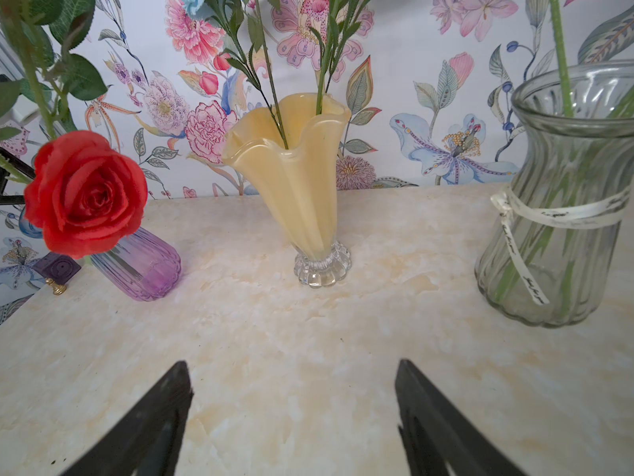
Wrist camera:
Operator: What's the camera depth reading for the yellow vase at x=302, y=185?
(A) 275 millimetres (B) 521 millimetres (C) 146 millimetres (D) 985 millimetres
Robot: (A) 275 millimetres
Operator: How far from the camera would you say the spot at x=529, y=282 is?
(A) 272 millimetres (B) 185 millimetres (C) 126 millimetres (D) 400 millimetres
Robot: (A) 272 millimetres
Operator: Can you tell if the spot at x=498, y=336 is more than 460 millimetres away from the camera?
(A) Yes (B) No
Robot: (B) No
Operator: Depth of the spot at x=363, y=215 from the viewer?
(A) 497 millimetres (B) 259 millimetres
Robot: (A) 497 millimetres
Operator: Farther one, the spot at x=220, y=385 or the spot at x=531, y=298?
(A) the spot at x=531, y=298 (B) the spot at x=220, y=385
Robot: (B) the spot at x=220, y=385
